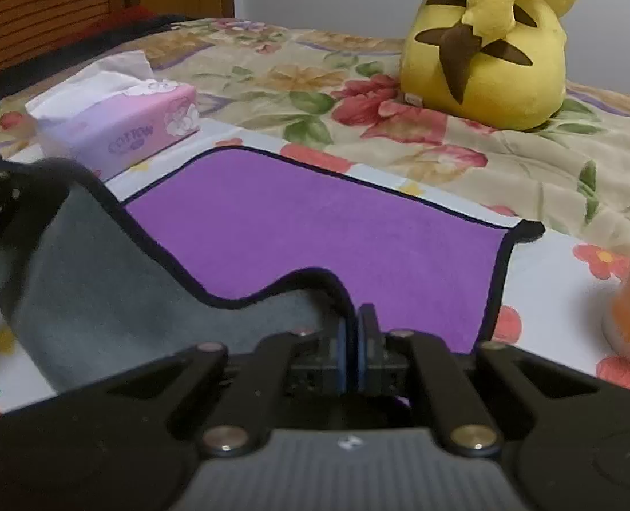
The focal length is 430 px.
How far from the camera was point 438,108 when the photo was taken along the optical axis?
0.515 meters

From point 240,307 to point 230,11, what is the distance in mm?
1964

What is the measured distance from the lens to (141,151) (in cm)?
38.5

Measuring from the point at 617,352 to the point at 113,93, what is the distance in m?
0.487

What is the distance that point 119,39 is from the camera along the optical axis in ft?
2.409

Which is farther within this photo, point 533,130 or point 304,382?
point 533,130

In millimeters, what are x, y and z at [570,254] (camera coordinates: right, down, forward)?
(197, 3, 287)

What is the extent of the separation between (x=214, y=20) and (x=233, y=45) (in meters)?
0.233

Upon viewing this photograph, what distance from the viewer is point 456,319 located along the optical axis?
0.240 metres

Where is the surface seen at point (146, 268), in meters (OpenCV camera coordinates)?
(-0.082, 0.007, 0.195)

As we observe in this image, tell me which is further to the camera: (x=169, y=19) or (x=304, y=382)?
(x=169, y=19)

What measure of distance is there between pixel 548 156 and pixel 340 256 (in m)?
0.323

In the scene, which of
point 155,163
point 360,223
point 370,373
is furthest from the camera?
point 155,163

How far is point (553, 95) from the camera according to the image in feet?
1.559

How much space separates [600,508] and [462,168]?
0.421 meters

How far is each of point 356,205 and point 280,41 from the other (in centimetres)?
62.9

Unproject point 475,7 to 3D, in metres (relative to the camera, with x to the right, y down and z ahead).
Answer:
(0.181, -0.283, 0.401)

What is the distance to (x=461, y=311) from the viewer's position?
24.4 cm

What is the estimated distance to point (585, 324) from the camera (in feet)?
0.771

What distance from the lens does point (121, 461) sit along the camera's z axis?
51 millimetres

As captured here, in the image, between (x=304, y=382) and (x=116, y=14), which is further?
(x=116, y=14)

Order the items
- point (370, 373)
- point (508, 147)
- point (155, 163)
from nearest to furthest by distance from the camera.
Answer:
point (370, 373) < point (155, 163) < point (508, 147)

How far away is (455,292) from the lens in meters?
0.257
